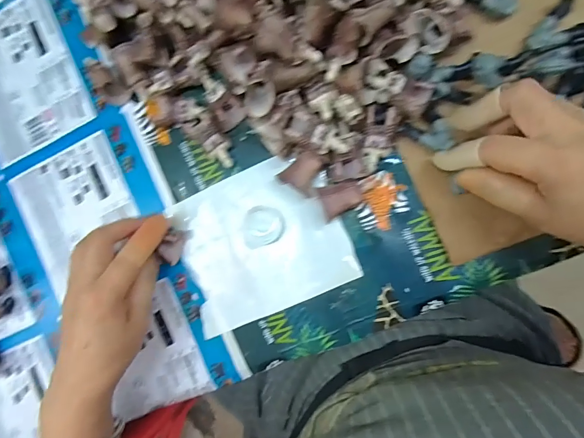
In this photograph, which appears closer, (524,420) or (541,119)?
(524,420)

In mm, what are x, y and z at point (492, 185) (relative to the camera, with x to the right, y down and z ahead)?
(138, -22, 260)

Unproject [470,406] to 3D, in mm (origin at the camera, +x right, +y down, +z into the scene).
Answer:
(97, 102, 199)

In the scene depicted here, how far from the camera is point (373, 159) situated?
0.296m

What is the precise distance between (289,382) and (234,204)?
0.199m

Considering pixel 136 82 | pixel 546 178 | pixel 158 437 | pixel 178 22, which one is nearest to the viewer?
pixel 546 178

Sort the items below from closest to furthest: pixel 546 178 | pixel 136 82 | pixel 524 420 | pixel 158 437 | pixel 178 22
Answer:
pixel 524 420, pixel 546 178, pixel 178 22, pixel 136 82, pixel 158 437

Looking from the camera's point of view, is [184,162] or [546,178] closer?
[546,178]

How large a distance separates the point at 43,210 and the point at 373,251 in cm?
30.7

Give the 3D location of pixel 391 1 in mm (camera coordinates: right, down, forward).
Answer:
(67, -147, 260)

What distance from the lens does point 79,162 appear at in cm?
33.4

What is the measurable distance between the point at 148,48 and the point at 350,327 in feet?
0.925

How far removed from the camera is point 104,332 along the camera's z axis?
0.258 meters

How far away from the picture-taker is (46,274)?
1.105ft

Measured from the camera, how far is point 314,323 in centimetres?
30.4

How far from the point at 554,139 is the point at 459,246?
0.100m

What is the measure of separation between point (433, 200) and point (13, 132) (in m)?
0.389

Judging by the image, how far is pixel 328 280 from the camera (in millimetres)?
305

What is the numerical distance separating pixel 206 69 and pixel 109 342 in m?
0.234

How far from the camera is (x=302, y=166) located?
0.298 meters

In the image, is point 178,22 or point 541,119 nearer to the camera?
point 541,119

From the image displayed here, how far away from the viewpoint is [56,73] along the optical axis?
33.6 cm

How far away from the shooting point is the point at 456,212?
294mm
